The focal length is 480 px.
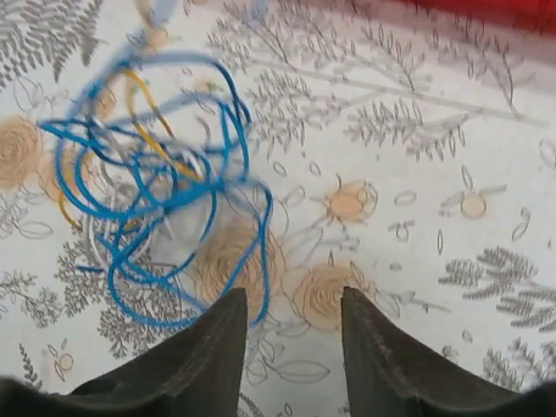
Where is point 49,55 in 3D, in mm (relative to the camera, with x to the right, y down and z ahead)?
(-123, -82, 267)

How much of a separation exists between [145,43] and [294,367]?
174 mm

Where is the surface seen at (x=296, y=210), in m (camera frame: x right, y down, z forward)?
(0.008, 0.001, 0.200)

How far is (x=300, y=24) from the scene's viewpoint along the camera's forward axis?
223 mm

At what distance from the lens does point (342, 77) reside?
209 mm

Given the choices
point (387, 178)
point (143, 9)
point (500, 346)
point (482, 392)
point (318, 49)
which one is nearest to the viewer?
point (482, 392)

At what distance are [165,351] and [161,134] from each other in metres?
0.155

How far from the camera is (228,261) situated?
204 mm

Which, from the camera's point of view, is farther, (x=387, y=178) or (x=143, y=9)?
(x=143, y=9)

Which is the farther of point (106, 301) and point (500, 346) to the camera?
point (106, 301)

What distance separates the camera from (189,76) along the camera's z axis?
234 mm

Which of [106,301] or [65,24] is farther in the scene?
[65,24]

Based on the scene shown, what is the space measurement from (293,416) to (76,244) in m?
0.130

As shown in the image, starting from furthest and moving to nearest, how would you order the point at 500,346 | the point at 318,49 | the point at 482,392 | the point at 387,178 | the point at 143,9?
the point at 143,9
the point at 318,49
the point at 387,178
the point at 500,346
the point at 482,392

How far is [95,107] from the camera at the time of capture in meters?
0.247

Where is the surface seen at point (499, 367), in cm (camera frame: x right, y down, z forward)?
(7.8, 5.6, 16.1)

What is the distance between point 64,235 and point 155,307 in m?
0.063

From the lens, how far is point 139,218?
0.730 feet

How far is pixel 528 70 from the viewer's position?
186 millimetres

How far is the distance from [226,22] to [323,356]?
0.161 m

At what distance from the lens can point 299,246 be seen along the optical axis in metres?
0.196

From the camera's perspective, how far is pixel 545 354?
0.158 meters

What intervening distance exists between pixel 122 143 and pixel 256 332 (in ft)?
0.374
